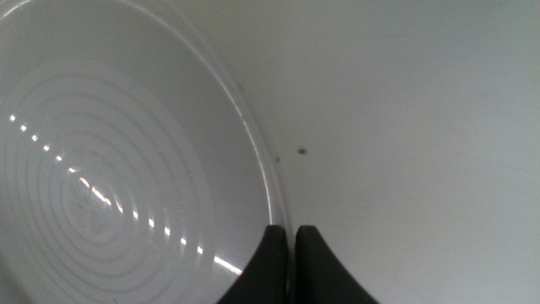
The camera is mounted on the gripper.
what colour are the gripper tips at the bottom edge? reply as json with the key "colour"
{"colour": "black"}
how about the blue-grey bowl at (127, 170), is it farther than 0.07m from the camera
yes
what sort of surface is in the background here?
a plain, pale grey surface
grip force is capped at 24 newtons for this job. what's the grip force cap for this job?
the grip force is capped at 24 newtons.
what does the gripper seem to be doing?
gripping or reaching for a round dish's rim
